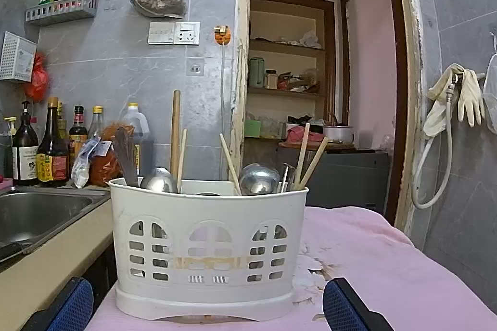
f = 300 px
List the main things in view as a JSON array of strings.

["utensil holder", "chopsticks", "ladles", "pink tablecloth", "sink", "bottles", "wall socket", "rubber gloves", "hose", "shelves", "doorway", "gripper fingers"]

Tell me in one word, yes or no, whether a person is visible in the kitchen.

No

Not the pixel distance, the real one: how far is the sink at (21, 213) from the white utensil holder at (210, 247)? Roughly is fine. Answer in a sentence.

Measured point to point, the sink at (21, 213) and the white utensil holder at (210, 247) are 71 centimeters apart.

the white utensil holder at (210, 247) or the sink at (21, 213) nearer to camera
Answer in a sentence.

Of the white utensil holder at (210, 247) and the sink at (21, 213), the lower depth value goes to the white utensil holder.

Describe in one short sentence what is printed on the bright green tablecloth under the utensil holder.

The tablecloth is pink, not green, and has a floral print.

